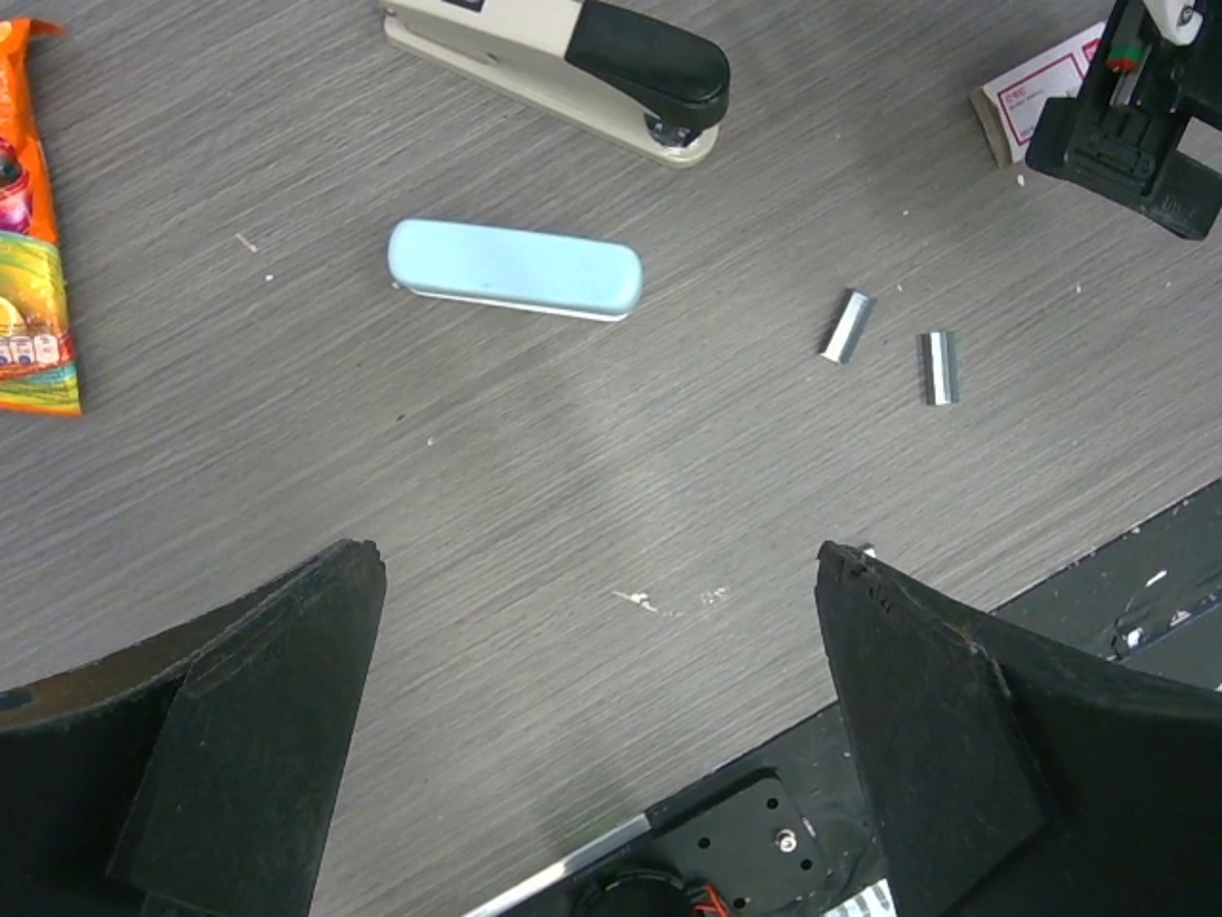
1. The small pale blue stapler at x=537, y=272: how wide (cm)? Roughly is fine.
The small pale blue stapler at x=537, y=272: about 3 centimeters.
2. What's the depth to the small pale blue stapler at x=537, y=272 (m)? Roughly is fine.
Estimated at 0.30 meters.
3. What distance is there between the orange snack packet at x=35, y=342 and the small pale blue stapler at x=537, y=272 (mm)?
Best guess: 213 millimeters.
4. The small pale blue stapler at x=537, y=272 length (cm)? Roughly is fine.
Probably 10 centimeters.
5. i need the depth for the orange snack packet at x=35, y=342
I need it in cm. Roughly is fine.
I'd estimate 31 centimeters.
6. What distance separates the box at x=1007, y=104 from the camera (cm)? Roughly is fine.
About 35 centimeters from the camera.
